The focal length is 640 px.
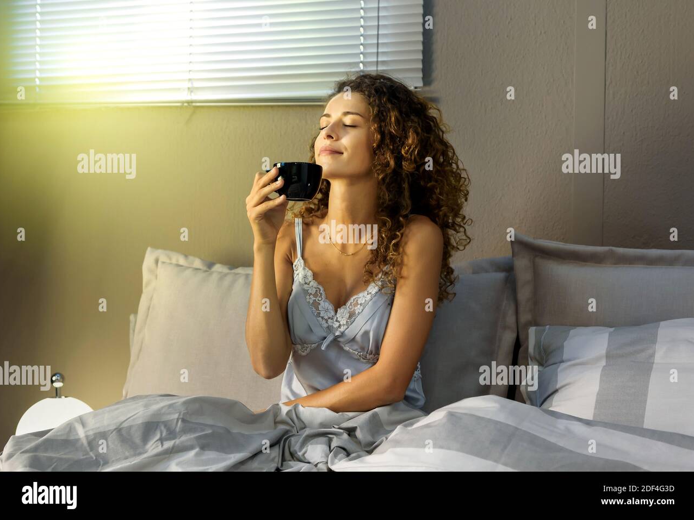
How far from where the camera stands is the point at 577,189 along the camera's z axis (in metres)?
1.90

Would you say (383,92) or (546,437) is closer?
(546,437)

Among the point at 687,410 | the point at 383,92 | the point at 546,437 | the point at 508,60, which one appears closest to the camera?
the point at 546,437

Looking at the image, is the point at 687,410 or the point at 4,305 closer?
the point at 687,410

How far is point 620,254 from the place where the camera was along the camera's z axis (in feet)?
5.35

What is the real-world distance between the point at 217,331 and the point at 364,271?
1.52ft

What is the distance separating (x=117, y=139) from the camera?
2.17 m

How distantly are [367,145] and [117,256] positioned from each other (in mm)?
1103

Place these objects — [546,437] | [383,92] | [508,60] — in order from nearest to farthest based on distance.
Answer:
1. [546,437]
2. [383,92]
3. [508,60]

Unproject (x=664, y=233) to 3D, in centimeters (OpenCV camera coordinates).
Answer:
(93, -8, 186)

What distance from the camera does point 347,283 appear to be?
1.54 metres

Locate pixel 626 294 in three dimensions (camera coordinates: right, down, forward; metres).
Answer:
(0.68, 0.08, 1.55)

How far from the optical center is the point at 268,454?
1153 mm

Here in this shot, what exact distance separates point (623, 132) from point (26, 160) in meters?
1.97

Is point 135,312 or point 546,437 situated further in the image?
point 135,312

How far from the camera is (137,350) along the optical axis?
71.9 inches

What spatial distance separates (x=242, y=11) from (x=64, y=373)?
1369mm

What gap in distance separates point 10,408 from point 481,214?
1.75m

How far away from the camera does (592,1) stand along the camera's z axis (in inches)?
74.0

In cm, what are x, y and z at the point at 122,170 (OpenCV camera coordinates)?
(-77, -31, 218)

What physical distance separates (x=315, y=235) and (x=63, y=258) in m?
1.09

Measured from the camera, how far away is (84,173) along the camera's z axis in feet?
7.25

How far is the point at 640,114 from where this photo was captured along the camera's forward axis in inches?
73.5
